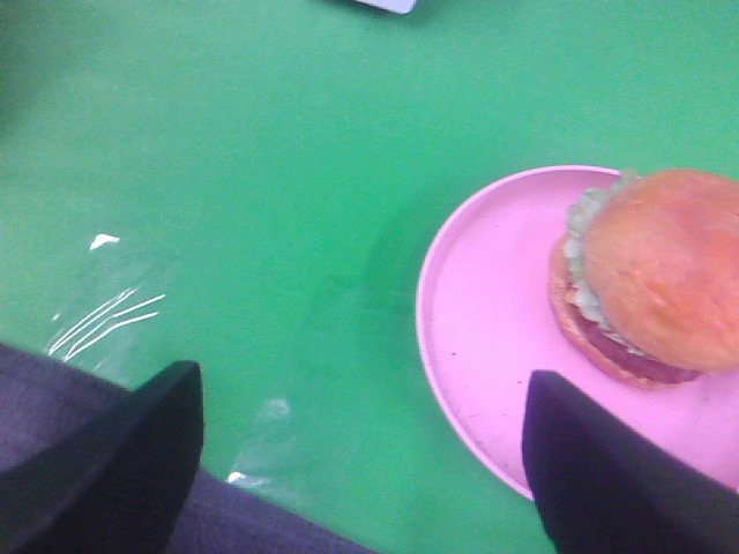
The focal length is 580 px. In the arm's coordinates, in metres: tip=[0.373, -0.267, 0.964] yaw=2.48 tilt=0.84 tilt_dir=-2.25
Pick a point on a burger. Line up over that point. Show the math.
Burger: at (658, 271)
Where the gripper would land: (352, 495)
Offset right in the image ≈ 0.131 m
Offset up in the image ≈ 0.083 m
Image right, in the arm's axes = (cos(yaw), sin(yaw)) = (cos(2.48), sin(2.48)) = (-0.789, 0.614)
Image up, in the arm's axes = (-sin(yaw), cos(yaw)) = (-0.614, -0.789)
Move = offset right · image right + offset up · image up = 0.131 · (-0.789, 0.614) + 0.083 · (-0.614, -0.789) = (-0.154, 0.015) m
Target = tip + move = (0.373, -0.267) + (-0.154, 0.015) = (0.219, -0.252) m
Distance to move = √((-0.154)² + 0.015²) = 0.155 m
Already lined up (within 0.02 m)? 0.155 ≥ 0.02, so no
